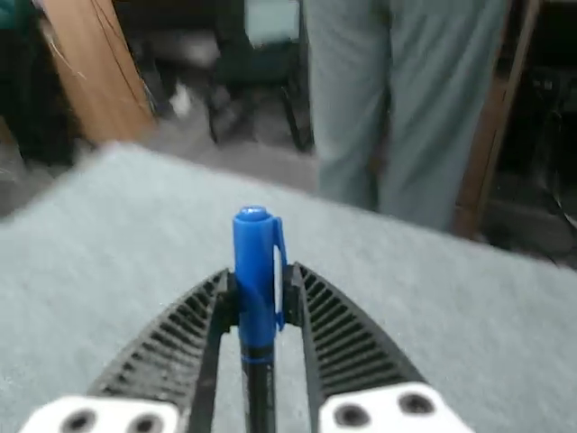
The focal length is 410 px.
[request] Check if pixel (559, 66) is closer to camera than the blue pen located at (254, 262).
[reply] Nope
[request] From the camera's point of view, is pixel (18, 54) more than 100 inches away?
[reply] Nope
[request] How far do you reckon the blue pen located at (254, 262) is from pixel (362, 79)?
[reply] Roughly 26.3 inches
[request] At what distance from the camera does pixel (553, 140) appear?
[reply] Roughly 47.5 inches
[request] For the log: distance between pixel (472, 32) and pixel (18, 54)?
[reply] Roughly 59.1 inches
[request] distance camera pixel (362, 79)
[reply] Roughly 28.6 inches
